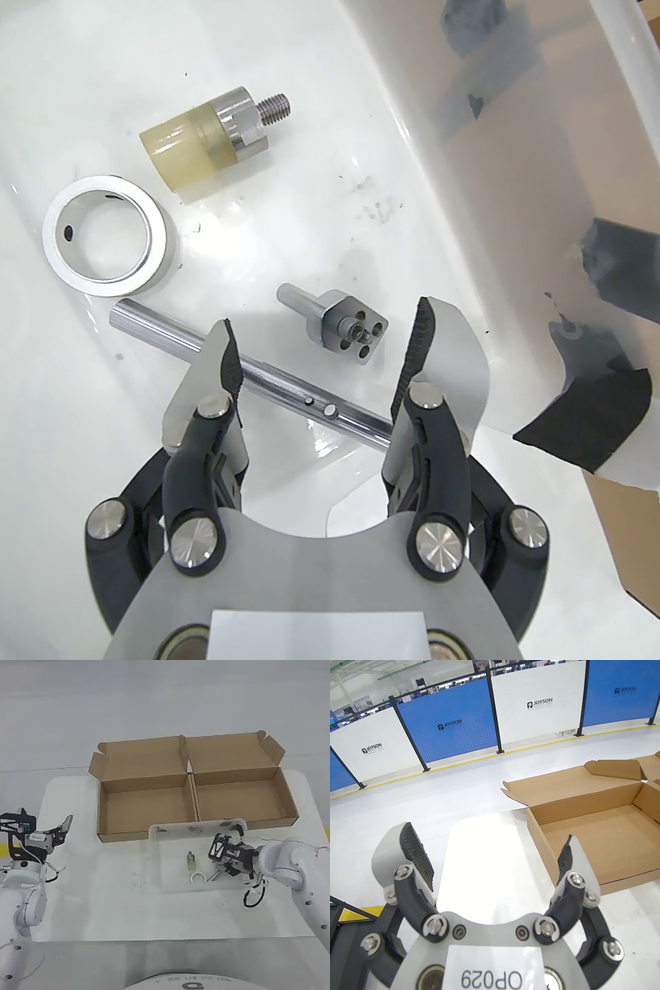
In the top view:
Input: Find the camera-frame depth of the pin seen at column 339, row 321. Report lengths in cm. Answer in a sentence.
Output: Along the camera's viewing axis, the pin seen at column 339, row 321 is 14.3 centimetres out.
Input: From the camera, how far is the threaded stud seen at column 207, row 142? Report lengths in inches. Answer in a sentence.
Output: Measured from the camera, the threaded stud seen at column 207, row 142 is 5.3 inches away.
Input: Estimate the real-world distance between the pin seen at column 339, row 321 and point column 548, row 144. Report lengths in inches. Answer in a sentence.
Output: The pin seen at column 339, row 321 and point column 548, row 144 sit about 3.8 inches from each other.
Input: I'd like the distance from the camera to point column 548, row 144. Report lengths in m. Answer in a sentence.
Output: Seen from the camera, point column 548, row 144 lies at a depth of 0.099 metres.
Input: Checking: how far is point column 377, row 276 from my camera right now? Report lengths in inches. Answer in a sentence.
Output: Point column 377, row 276 has a depth from the camera of 6.8 inches.
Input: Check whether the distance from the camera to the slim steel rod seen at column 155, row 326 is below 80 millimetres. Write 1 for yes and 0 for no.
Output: 0
